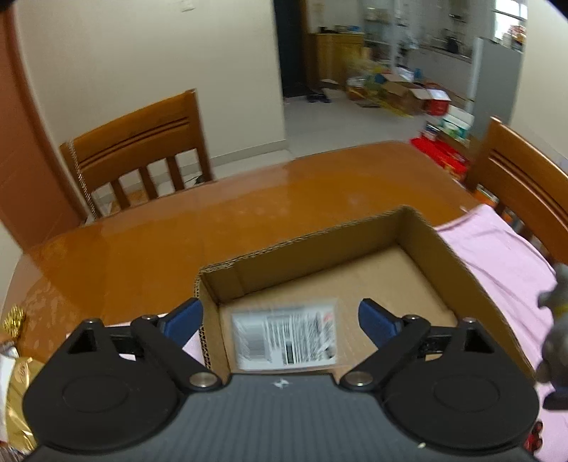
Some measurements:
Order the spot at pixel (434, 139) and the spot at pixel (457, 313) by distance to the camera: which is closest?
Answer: the spot at pixel (457, 313)
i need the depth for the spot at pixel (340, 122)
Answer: ~2.45 m
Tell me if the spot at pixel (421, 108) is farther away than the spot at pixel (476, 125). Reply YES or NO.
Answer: YES
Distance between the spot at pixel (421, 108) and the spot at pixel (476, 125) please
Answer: ~1.25 m
